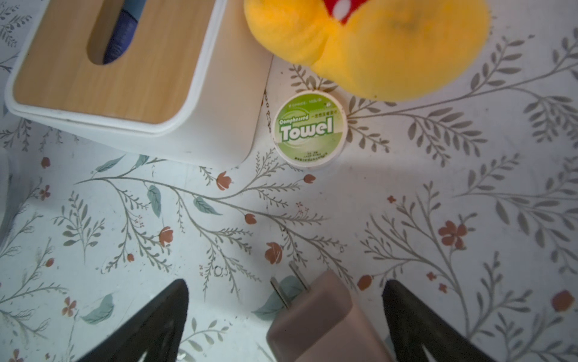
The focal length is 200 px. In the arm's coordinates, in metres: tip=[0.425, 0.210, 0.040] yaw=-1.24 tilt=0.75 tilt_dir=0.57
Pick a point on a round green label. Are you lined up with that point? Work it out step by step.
Round green label: pixel (308, 132)
Going straight down, the gripper lands at: (296, 282)
Gap right in the image ≈ 0.011 m
Gap up in the image ≈ 0.080 m
Image right, in the arm's axes = (cos(yaw), sin(yaw)) = (cos(-1.24), sin(-1.24)) = (0.325, -0.946)
Image up, in the arm's axes = (-sin(yaw), cos(yaw)) = (0.946, 0.325)
Move = gap right × image right + gap up × image up = 0.011 × (0.325, -0.946) + 0.080 × (0.946, 0.325) = (0.079, 0.016) m
Goal = tip + move = (0.425, 0.210) + (0.079, 0.016) = (0.504, 0.226) m
Distance to move = √(0.079² + 0.016²) = 0.081 m
Lined up (within 0.02 m)? 0.081 ≥ 0.02, so no
